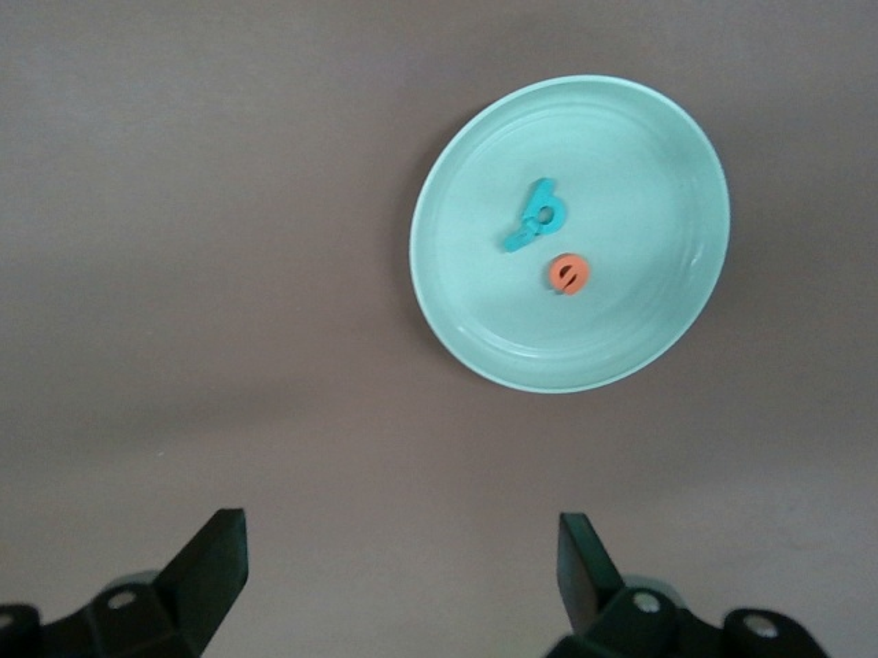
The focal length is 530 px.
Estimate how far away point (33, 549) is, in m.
0.42
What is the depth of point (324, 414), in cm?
38.8
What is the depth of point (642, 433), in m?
0.41
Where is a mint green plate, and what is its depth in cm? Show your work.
Location: (635, 170)
Endpoints: (451, 352), (688, 116)
Size in the image = √((688 - 451)² + (352 - 116)²) = 334 px
Physical size ≈ 19.7 cm
Distance from the camera = focal length × physical size / size in the image = 530 × 19.7 / 334 = 31.3 cm
